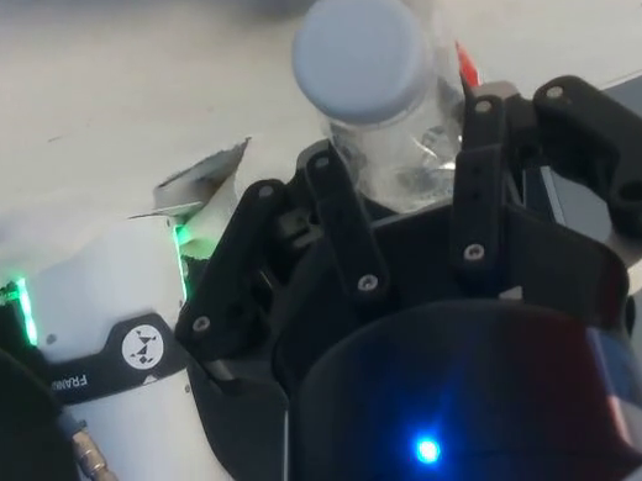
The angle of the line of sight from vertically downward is 88°.
